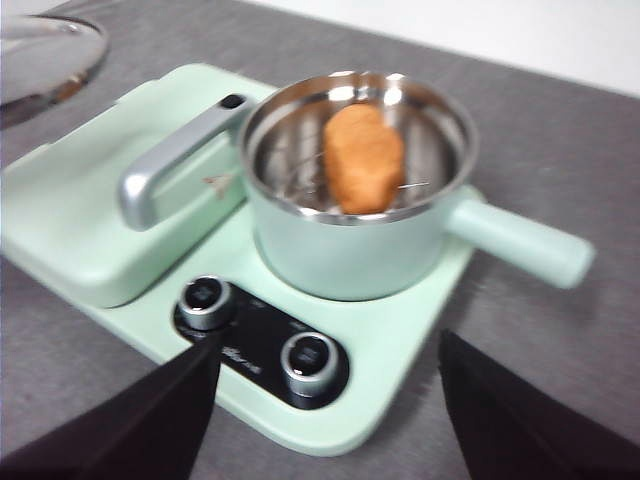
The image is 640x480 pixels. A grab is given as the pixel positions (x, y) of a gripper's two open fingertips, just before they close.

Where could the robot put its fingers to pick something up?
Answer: [[266, 373], [355, 362]]

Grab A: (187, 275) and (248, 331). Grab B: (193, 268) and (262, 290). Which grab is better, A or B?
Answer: A

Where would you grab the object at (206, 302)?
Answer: [[187, 278], [233, 340]]

